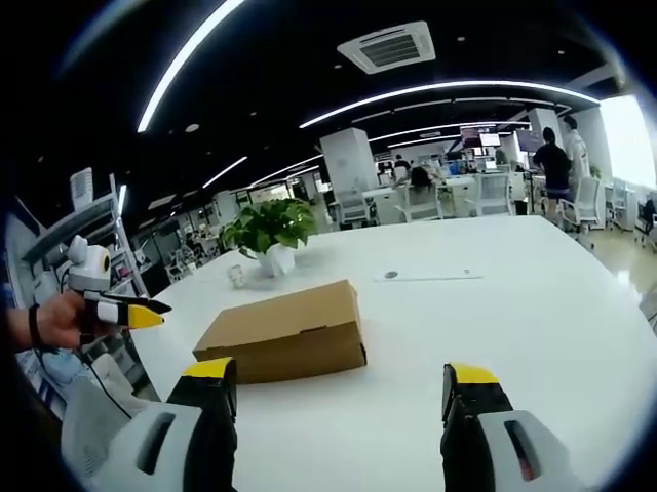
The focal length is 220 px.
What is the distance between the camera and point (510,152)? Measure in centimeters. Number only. 296.4
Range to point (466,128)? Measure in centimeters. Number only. 237.1
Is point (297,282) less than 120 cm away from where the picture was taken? yes
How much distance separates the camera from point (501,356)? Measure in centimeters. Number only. 23.8
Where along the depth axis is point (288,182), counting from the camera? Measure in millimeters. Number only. 5597
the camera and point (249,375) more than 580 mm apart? no
